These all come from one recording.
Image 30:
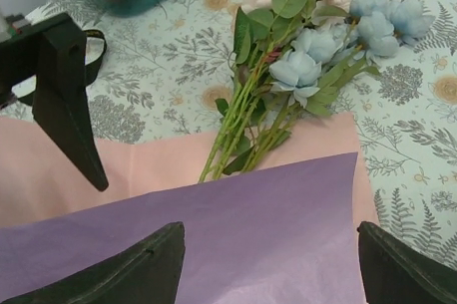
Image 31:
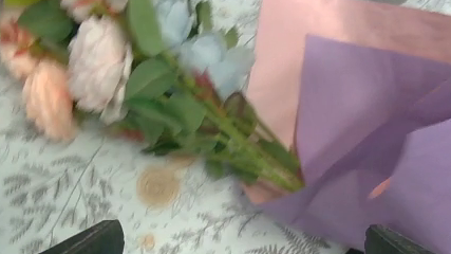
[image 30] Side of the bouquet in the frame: right.
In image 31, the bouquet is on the left.
